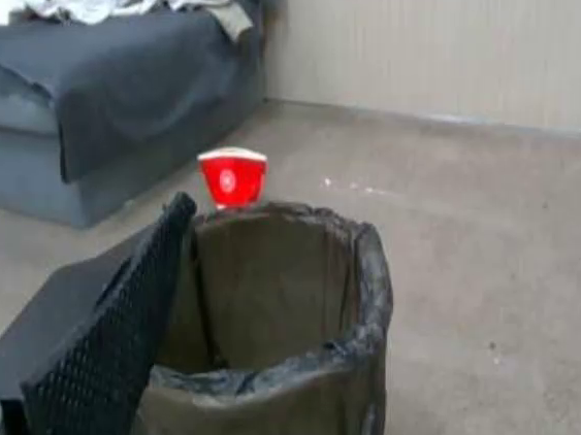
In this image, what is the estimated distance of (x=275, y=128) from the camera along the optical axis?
155.3cm

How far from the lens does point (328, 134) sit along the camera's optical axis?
4.854 feet

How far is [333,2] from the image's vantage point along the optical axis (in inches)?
60.54

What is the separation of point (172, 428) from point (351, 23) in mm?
1300

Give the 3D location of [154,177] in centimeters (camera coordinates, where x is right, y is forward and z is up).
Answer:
(-32.2, 129.9, 7.1)

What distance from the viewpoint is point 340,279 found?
53.9 cm

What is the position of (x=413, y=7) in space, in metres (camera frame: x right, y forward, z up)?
(0.361, 1.438, 0.458)

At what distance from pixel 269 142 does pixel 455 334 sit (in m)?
0.813

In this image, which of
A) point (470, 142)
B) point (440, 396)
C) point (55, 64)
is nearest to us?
point (440, 396)

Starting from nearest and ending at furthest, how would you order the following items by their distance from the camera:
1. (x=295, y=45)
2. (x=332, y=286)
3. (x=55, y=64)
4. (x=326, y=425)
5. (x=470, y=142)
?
(x=326, y=425) → (x=332, y=286) → (x=55, y=64) → (x=470, y=142) → (x=295, y=45)

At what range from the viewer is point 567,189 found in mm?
1113

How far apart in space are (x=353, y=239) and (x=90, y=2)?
3.555 ft

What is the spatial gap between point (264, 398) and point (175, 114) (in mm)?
1006

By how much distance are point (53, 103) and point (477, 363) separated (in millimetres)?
835

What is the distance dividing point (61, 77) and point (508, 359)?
2.925 ft

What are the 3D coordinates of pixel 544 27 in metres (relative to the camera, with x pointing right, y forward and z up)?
(0.697, 1.298, 0.394)

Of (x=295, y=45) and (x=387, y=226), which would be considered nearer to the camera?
(x=387, y=226)

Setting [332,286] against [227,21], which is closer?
[332,286]

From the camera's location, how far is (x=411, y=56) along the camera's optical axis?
1485mm

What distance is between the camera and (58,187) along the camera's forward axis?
112.4 cm

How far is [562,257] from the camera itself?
0.914 m

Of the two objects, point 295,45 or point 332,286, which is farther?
point 295,45

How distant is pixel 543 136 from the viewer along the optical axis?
1351mm
